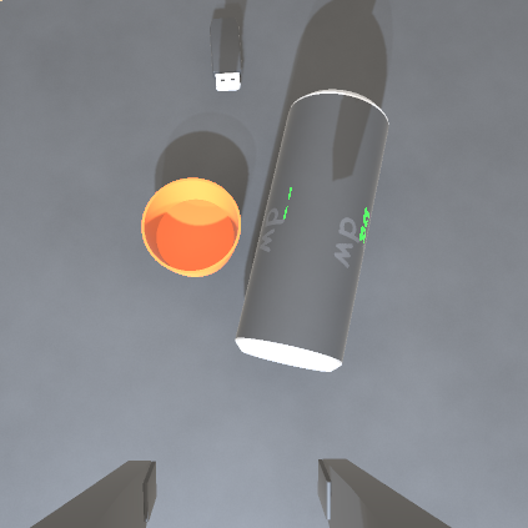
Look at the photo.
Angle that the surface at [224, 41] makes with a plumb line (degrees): 90
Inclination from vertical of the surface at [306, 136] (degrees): 56
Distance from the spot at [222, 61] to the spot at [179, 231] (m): 0.105
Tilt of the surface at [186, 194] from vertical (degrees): 10
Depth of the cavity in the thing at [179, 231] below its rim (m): 0.020
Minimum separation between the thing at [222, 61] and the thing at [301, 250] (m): 0.042
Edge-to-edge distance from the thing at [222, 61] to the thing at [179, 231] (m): 0.066
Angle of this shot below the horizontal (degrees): 76
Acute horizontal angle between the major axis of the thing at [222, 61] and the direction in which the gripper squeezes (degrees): 87
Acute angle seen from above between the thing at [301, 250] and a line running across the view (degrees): 77
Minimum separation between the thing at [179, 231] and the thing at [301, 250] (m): 0.010
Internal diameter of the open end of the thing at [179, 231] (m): 0.049
